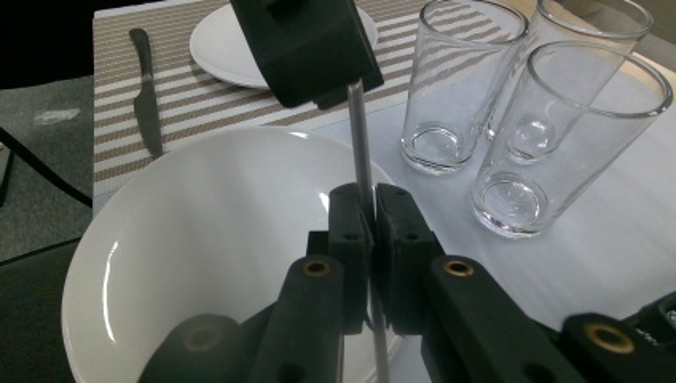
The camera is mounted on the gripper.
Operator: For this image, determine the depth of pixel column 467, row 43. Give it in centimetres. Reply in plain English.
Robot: Pixel column 467, row 43 has a depth from the camera of 18 centimetres.
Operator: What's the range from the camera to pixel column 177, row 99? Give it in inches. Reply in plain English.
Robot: Pixel column 177, row 99 lies at roughly 13 inches from the camera.
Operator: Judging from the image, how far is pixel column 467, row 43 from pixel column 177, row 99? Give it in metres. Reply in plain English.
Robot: The segment joining pixel column 467, row 43 and pixel column 177, row 99 has a length of 0.27 metres.
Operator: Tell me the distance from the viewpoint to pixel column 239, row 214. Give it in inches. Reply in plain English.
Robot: Pixel column 239, row 214 appears at a camera distance of 9 inches.
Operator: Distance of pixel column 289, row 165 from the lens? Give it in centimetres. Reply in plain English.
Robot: From the lens, pixel column 289, row 165 is about 26 centimetres away.
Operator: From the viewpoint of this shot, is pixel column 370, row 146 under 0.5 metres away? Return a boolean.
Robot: true
